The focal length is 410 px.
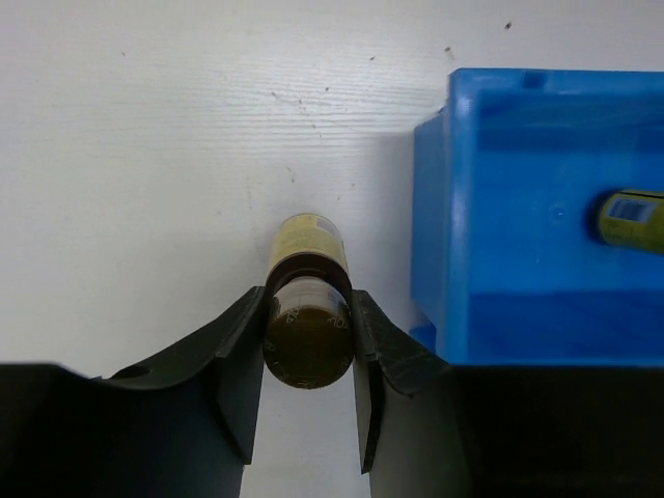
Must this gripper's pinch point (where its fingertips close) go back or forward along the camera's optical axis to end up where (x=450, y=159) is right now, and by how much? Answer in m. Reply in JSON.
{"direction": "forward", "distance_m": 0.040}

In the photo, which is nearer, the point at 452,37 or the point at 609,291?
the point at 452,37

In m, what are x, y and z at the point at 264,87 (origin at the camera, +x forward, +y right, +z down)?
(0.280, -0.041, -0.114)

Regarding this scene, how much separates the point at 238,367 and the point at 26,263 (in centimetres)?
27.7

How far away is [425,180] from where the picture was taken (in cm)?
26.0

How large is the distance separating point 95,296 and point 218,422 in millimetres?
264

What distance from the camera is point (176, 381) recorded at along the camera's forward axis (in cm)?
6.6

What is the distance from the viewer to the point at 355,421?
0.332 meters

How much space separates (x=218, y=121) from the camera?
28.3 centimetres

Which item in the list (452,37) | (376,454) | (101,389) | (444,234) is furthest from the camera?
(452,37)

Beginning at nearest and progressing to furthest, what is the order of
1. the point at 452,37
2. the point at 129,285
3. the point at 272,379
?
the point at 452,37
the point at 129,285
the point at 272,379

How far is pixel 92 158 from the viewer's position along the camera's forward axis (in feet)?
0.927

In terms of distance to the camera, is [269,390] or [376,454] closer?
[376,454]

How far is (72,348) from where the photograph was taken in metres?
0.307

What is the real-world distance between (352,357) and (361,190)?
183 mm

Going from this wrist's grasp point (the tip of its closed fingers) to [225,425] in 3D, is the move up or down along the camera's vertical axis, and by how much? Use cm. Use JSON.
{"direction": "down", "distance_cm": 2.1}

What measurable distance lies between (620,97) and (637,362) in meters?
0.133

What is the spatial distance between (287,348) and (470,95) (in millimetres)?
137

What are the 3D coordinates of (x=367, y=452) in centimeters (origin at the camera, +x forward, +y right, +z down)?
(9.5, 1.0, 4.7)

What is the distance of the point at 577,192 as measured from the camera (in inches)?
11.98

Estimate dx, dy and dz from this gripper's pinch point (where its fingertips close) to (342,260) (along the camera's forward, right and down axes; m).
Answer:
(0.029, 0.014, -0.013)

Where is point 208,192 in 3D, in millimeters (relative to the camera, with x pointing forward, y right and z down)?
(291, -83, -43)

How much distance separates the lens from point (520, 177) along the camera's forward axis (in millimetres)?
299

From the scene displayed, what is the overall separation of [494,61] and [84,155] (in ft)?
0.968

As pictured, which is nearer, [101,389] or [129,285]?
[101,389]

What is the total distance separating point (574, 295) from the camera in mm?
316

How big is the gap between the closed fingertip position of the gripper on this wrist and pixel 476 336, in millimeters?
137
